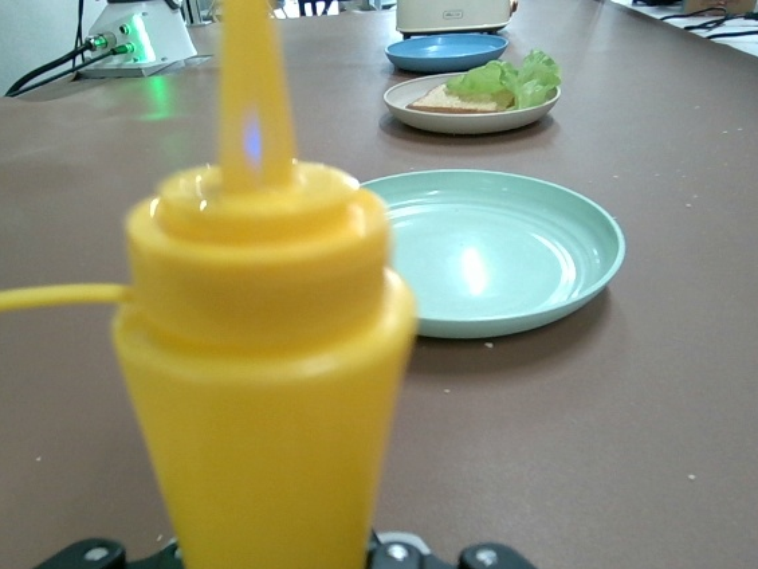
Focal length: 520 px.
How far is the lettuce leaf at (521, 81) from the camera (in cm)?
56.5
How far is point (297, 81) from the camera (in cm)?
81.3
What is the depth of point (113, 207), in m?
0.463
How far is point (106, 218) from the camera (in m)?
0.445
